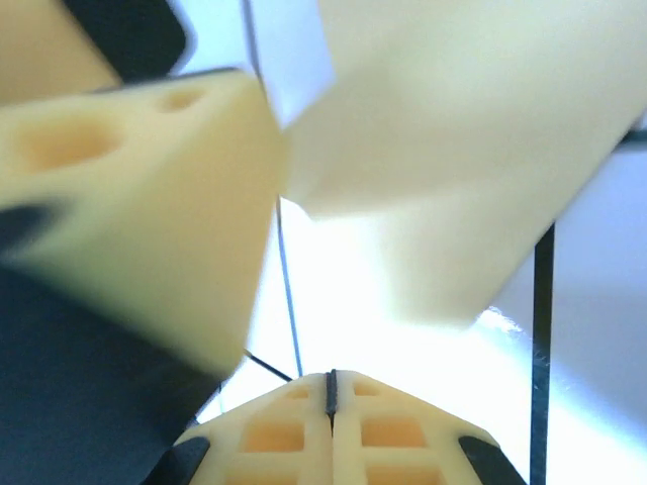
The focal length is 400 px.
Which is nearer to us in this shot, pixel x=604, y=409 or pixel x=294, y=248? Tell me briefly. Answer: The nearer to the camera, of pixel x=604, y=409 and pixel x=294, y=248, is pixel x=604, y=409.
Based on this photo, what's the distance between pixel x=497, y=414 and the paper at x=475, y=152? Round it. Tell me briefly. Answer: The distance from pixel x=497, y=414 to the paper at x=475, y=152 is 0.07 m.
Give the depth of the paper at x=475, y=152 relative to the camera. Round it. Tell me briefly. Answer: From the viewpoint of this photo, the paper at x=475, y=152 is 0.09 m away.
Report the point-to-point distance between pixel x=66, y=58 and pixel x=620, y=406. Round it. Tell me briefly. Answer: The straight-line distance between pixel x=66, y=58 and pixel x=620, y=406 is 0.14 m.
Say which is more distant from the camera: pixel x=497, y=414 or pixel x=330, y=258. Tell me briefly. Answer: Given pixel x=497, y=414 and pixel x=330, y=258, the farther one from the lens is pixel x=330, y=258.
